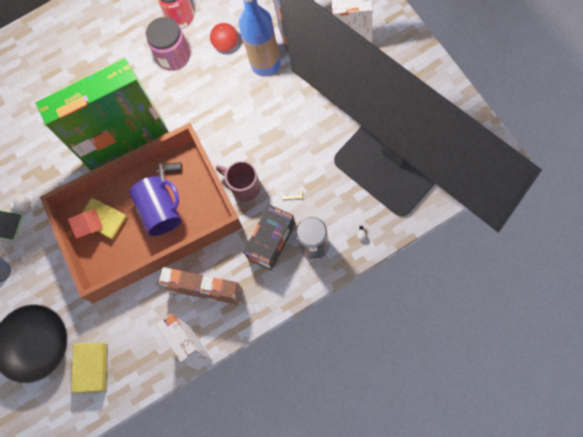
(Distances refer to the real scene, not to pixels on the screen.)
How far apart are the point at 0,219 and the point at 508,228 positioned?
61.39 inches

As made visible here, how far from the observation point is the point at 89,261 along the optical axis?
1.67 m

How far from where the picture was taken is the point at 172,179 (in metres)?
1.71

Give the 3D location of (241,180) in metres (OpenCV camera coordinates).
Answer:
(-0.115, -0.088, 1.693)

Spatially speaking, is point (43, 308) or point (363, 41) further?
point (43, 308)

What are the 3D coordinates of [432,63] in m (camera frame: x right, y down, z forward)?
(0.336, -0.371, 1.742)

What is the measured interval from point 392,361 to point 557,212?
29.07 inches

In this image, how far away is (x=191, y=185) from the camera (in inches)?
67.00

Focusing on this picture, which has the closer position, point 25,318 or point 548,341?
point 25,318

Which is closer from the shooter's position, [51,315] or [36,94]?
[51,315]

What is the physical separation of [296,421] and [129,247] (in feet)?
3.03

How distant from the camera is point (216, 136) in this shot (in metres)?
1.74

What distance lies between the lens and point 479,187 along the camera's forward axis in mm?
1384

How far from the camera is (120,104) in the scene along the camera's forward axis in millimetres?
1502

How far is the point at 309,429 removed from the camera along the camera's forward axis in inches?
89.55

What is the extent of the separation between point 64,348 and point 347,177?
2.410ft

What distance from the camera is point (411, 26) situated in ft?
5.82
